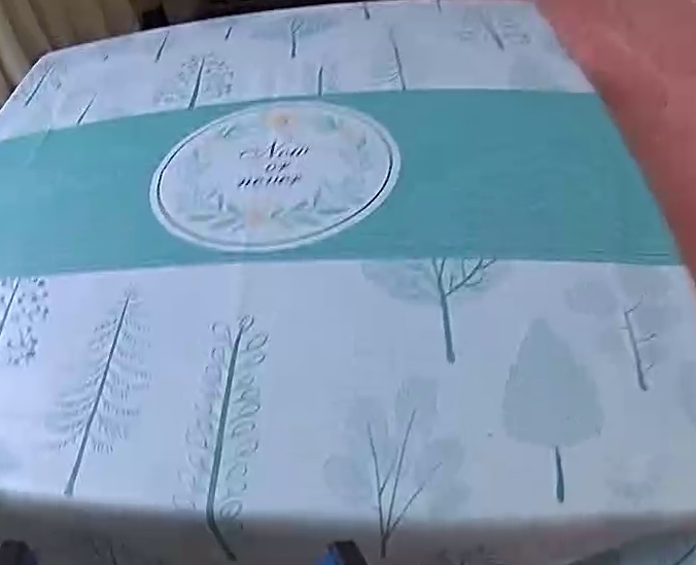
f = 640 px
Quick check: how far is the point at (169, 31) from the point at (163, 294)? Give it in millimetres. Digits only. 489
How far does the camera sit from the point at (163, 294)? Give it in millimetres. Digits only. 417
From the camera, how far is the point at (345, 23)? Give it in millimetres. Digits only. 703
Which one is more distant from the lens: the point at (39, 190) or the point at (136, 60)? point at (136, 60)
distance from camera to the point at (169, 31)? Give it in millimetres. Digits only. 755
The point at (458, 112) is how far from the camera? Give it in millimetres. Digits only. 545
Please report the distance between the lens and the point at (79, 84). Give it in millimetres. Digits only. 678
